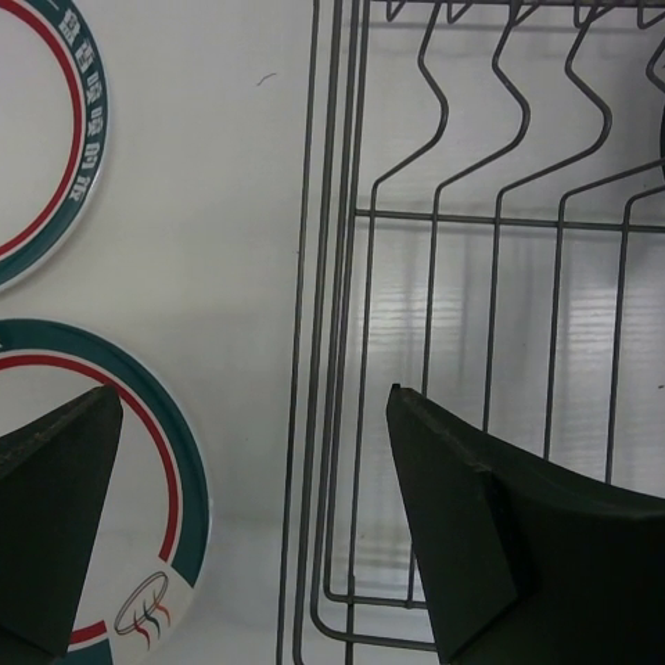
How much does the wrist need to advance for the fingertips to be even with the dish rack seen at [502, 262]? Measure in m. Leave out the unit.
0.128
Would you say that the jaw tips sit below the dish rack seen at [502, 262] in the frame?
yes
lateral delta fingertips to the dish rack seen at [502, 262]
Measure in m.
right: 0.127
